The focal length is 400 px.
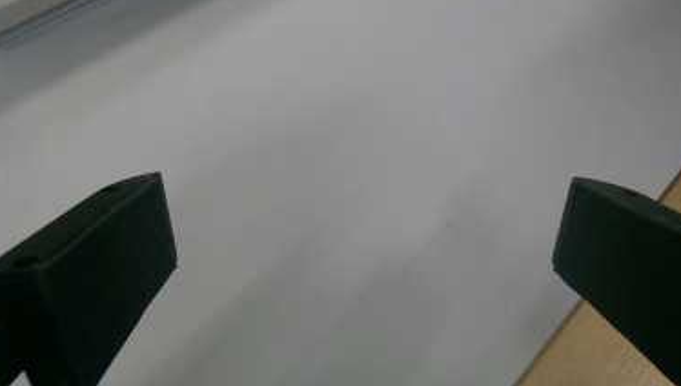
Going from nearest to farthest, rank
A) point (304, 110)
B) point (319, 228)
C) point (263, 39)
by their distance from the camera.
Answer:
point (319, 228) → point (304, 110) → point (263, 39)

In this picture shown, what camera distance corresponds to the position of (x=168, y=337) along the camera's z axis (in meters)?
0.12

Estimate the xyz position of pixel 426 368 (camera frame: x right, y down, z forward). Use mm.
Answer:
(25, 52, 115)

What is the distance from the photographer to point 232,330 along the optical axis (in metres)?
0.12

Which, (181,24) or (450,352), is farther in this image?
(181,24)

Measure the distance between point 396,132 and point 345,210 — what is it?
0.134ft

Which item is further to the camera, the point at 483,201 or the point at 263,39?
the point at 263,39

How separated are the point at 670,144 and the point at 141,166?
208 millimetres

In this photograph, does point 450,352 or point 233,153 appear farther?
point 233,153

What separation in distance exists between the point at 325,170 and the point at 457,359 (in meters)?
0.08

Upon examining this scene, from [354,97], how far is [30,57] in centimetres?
15.2

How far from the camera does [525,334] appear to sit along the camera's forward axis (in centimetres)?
12.0

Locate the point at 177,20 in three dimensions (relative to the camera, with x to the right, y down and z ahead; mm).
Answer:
(-80, -84, 193)

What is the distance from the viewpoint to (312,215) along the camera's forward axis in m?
0.14

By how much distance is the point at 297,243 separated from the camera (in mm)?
135

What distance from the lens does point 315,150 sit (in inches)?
6.09

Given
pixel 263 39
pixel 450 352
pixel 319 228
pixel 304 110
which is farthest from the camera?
pixel 263 39

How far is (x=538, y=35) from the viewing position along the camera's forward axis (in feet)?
0.61

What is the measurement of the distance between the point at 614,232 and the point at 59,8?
0.24 m

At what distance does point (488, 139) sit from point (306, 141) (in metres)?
0.07

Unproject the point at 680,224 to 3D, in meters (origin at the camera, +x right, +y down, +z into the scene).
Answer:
(0.057, 0.005, 0.066)

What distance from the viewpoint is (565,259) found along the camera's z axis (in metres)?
0.09

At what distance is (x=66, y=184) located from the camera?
147mm
